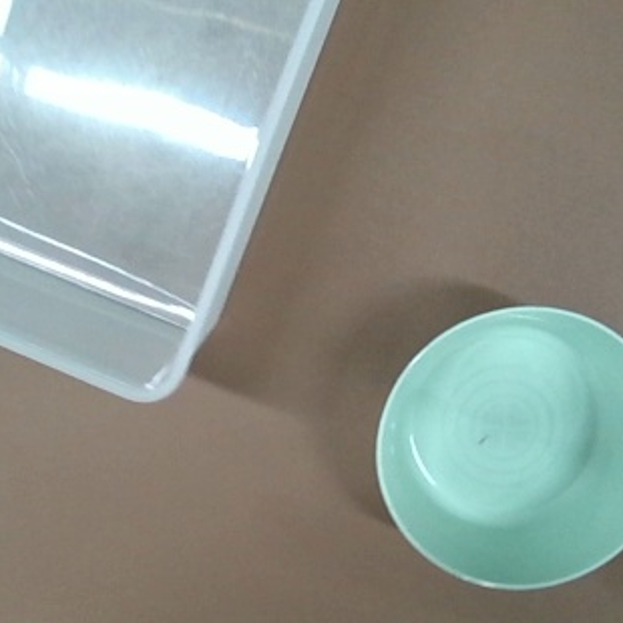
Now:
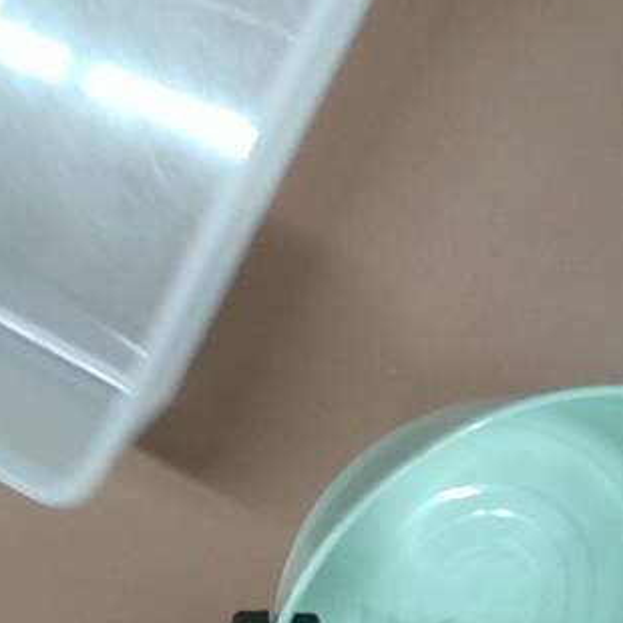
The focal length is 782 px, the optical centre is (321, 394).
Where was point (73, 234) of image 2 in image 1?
[111, 183]
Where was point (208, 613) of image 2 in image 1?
[266, 520]
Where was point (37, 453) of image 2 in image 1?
[115, 364]
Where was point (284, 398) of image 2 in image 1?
[317, 313]
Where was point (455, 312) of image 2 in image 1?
[463, 216]
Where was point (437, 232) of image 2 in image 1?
[440, 145]
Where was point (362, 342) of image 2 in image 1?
[383, 253]
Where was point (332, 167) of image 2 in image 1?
[341, 97]
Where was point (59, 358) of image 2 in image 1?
[108, 300]
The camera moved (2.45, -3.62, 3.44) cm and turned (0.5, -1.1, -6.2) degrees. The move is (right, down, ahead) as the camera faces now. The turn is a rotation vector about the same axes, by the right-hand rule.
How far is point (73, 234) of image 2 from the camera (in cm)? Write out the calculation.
In image 1: (111, 183)
Lens distortion: small
Corrected for the turn = (111, 183) rotated by (-0.5, 1.1, 6.2) degrees = (151, 171)
Parallax in x = 151 − 73 = 78 px
Pixels from centre = 151 − 321 = -170 px
Depth = (focal length × move right − pixels from centre × move ahead) ÷ parallax = (782 × 2.45 − (-170) × 3.44) ÷ 78 = (1915.9 − (-584.8)) ÷ 78 = 2500.7 ÷ 78 = 32.1 cm
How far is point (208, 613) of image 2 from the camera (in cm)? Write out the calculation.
In image 1: (266, 520)
Lens distortion: small
Corrected for the turn = (266, 520) rotated by (-0.5, 1.1, 6.2) degrees = (267, 521)
Parallax in y = 521 − 613 = -92 px
Pixels from centre = 521 − 394 = 127 px
Depth = (focal length × move down − pixels from centre × move ahead) ÷ parallax = (782 × (-3.62) − 127 × 3.44) ÷ (-92) = (-2830.84 − 436.88) ÷ (-92) = -3267.72 ÷ (-92) = 35.5 cm
